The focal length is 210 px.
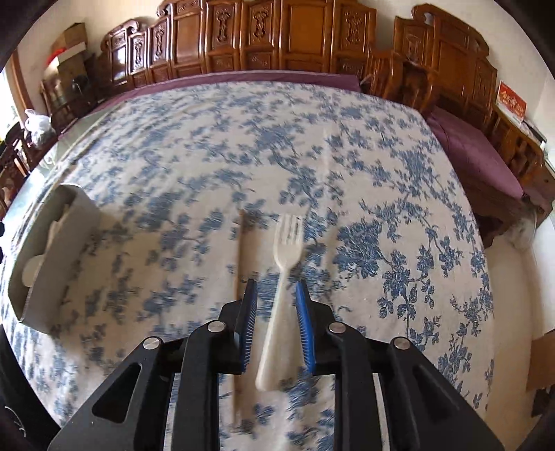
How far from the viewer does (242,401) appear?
0.125 metres

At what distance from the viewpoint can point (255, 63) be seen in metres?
0.886

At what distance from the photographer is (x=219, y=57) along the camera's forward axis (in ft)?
2.874

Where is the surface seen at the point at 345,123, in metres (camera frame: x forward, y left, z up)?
(0.328, -0.123, 0.196)

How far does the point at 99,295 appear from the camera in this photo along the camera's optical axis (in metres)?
0.168

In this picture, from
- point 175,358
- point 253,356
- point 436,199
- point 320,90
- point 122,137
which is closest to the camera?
point 175,358

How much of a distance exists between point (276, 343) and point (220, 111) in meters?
0.408

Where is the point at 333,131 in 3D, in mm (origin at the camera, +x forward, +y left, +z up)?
(311, -93, 168)

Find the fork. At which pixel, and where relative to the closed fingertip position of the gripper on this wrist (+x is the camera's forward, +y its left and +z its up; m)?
(286, 243), offset (0.071, -0.009, 0.028)

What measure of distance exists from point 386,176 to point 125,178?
38.5cm

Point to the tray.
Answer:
[80, 208]

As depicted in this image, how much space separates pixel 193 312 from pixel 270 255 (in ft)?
0.286

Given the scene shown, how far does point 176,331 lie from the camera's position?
15.5cm

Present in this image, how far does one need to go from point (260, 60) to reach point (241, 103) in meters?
0.827

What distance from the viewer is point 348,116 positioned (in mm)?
347

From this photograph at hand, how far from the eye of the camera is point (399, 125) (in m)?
0.342

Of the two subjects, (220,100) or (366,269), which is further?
(220,100)

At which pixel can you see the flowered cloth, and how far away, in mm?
[243, 139], 299 mm

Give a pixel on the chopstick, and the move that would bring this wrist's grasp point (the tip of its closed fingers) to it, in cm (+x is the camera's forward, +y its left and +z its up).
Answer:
[240,260], offset (6.3, 3.4, 1.2)

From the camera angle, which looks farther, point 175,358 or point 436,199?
point 436,199

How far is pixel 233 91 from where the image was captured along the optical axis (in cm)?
42.5
